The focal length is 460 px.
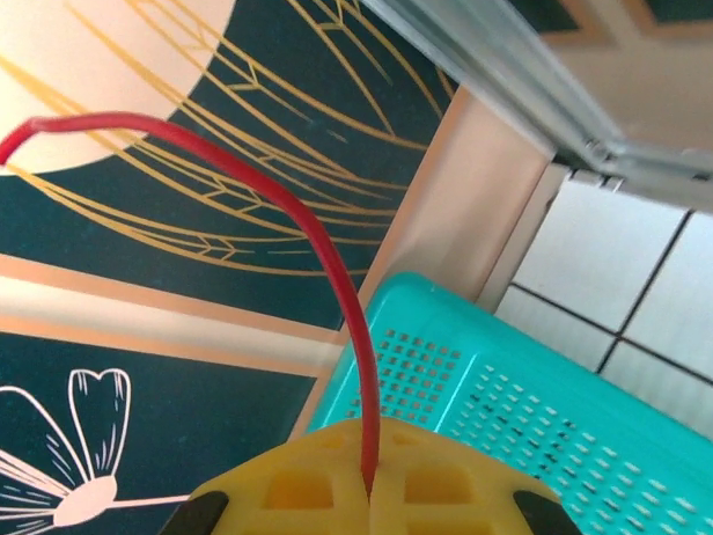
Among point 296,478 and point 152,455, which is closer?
point 296,478

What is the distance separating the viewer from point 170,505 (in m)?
0.34

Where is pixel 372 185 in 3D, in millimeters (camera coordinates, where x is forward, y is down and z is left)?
(330, -58, -11)

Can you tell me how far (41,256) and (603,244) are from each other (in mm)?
365

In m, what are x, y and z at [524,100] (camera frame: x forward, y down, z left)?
(0.343, -0.125, -0.126)

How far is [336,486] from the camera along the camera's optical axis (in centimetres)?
6.5

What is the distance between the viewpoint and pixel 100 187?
0.24m

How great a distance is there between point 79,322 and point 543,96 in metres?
0.35

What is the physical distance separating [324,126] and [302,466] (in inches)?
10.02

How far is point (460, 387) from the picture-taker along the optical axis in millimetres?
389

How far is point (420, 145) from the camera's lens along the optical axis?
33.9 centimetres

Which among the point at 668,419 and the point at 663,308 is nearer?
the point at 668,419

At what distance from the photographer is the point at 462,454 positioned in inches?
2.85

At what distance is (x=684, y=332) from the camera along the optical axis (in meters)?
0.28

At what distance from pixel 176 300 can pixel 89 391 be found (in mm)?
76

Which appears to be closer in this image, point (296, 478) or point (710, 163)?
point (296, 478)

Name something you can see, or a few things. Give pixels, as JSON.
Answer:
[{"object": "red cable", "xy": [324, 246]}]

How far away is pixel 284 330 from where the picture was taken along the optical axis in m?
0.34
